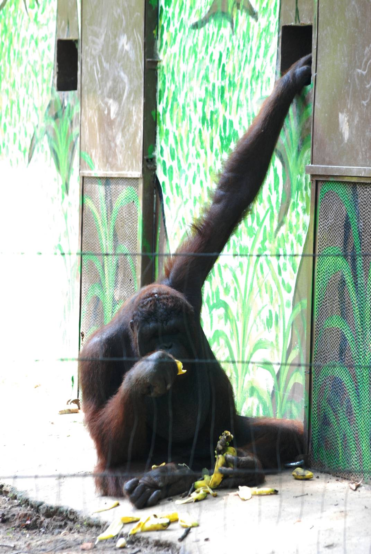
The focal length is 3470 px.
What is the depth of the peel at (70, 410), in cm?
1360.0
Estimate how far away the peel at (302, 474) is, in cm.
1150.0
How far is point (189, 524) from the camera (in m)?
10.933
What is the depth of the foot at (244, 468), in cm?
1140.0
